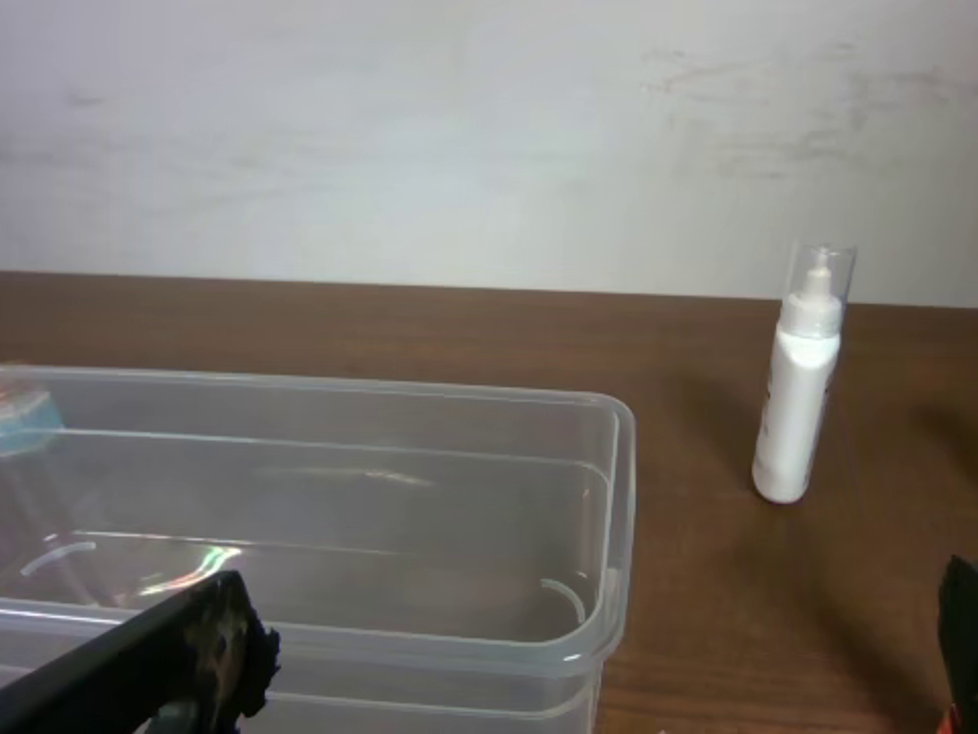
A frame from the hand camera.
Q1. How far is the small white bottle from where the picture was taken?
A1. around 32.0 centimeters

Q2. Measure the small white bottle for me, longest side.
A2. around 13.7 centimeters

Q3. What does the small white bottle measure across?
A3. around 2.9 centimeters

